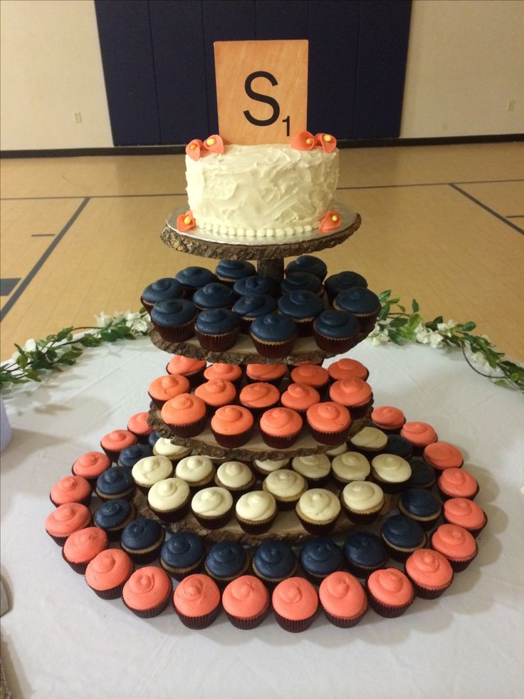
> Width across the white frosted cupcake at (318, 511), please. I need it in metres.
Just about 0.065 metres.
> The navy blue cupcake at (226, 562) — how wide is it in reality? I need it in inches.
Around 2.5 inches, I'd say.
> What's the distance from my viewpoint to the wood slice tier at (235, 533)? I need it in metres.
The wood slice tier at (235, 533) sits about 1.296 metres away.
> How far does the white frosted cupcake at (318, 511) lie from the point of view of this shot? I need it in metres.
About 1.264 metres from the camera.
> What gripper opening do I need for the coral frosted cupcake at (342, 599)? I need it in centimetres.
The coral frosted cupcake at (342, 599): about 6.3 centimetres.
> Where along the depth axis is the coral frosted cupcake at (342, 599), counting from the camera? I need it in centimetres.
117.4 centimetres, roughly.
